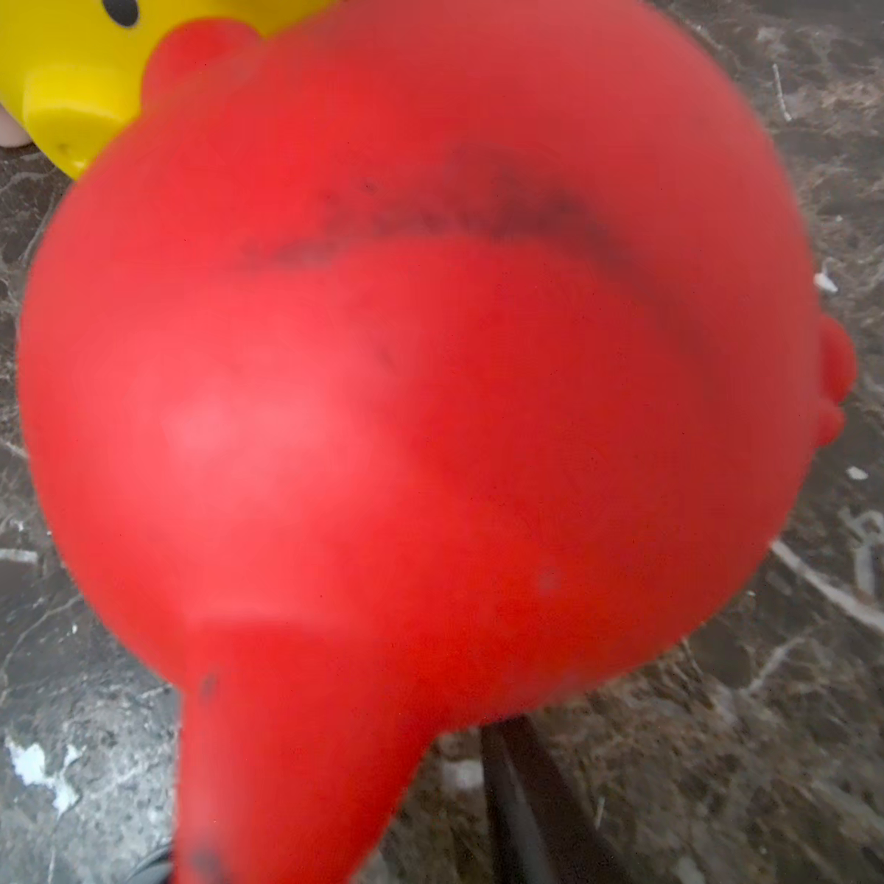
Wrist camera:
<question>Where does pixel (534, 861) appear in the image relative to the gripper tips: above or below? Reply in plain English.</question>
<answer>Pixel (534, 861) appears below the gripper tips in the image.</answer>
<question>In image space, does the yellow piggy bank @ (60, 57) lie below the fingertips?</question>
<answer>No.</answer>
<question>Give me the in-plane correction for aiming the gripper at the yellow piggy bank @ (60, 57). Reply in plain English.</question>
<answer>Shift it 8.1 centimeters left and 11.1 centimeters up.</answer>
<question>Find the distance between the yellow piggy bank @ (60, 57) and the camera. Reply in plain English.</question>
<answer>Roughly 11.8 centimeters from the viewpoint.</answer>
